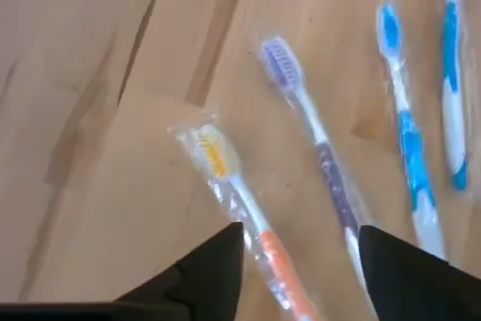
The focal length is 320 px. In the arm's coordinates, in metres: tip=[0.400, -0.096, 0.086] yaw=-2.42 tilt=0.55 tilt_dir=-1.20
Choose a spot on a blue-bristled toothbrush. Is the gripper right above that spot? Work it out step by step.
Blue-bristled toothbrush: at (451, 95)
Where the gripper would land: (266, 235)
Offset right in the picture ≈ 0.116 m
Offset up in the picture ≈ 0.086 m
Picture right, in the arm's axes = (cos(yaw), sin(yaw)) = (cos(-2.42), sin(-2.42)) = (-0.751, -0.661)
Picture up, in the arm's axes = (-sin(yaw), cos(yaw)) = (0.661, -0.751)
Move = offset right * picture right + offset up * picture up = 0.116 * (-0.751, -0.661) + 0.086 * (0.661, -0.751) = (-0.030, -0.141) m
New position = tip + move = (0.400, -0.096) + (-0.030, -0.141) = (0.370, -0.237) m
Distance to move = sqrt((-0.030)^2 + (-0.141)^2) = 0.144 m
Lined up (within 0.02 m)? 0.144 >= 0.02, so no
